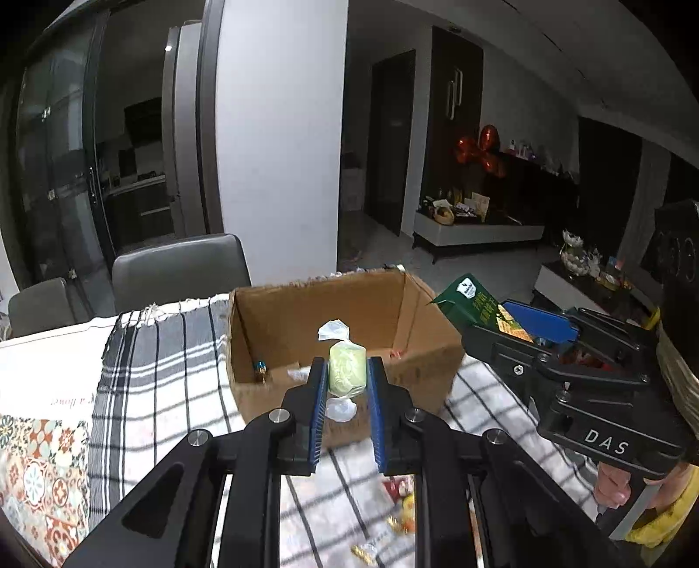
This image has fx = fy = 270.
Prompt: How far back from the lens is the surface at 494,277?
Response: 2219 millimeters

Prompt: Now find how far the surface at 377,114 is from the surface at 494,277.
Response: 2319 millimeters

Prompt: Less than 1800 millimeters from the camera: is that where the surface at 377,114 is? Write 1 for yes and 0 for no.
Response: 0

Prompt: Tell me how far it is between the surface at 310,434 and the surface at 549,397.
Response: 89 millimeters

Prompt: 110 millimeters — is the surface at 411,432 closer than that to the camera? Write 1 for yes and 0 for no.
Response: 1

